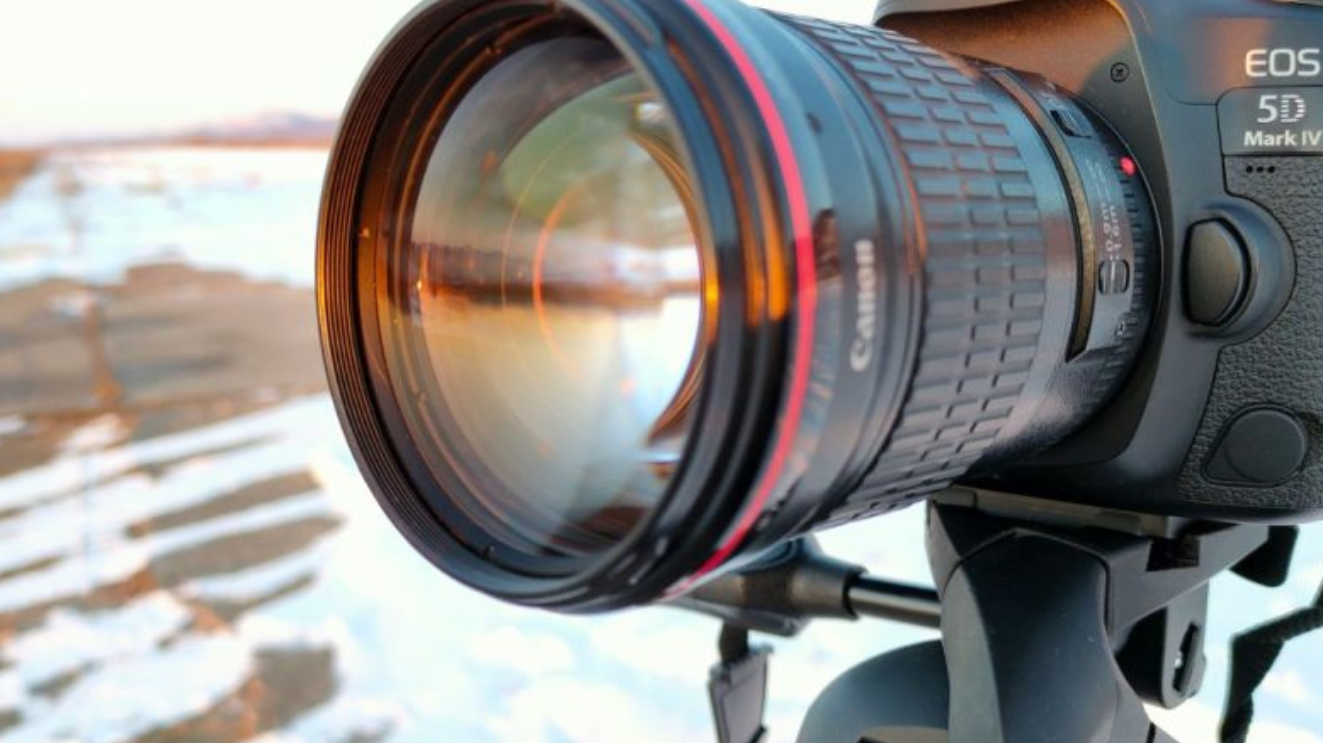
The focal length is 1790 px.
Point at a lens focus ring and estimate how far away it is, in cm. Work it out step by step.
Pixel: (953, 260)
Endpoints: (939, 55), (965, 470)
Size in the image = √((965 − 939)² + (470 − 55)²) = 416 px
Real size ≈ 5.9 cm
Distance from the camera = focal length × real size / size in the image = 1790 × 5.9 / 416 = 25.4 cm
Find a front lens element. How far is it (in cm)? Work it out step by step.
Pixel: (548, 298)
Endpoints: (545, 553), (551, 41)
Size in the image = √((551 − 545)² + (553 − 41)²) = 512 px
Real size ≈ 7.6 cm
Distance from the camera = focal length × real size / size in the image = 1790 × 7.6 / 512 = 26.6 cm
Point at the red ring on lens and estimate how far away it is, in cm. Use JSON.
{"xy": [798, 274], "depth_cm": 21.2}
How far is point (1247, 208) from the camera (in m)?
0.292
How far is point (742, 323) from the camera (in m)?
0.210
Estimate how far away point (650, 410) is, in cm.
26.0
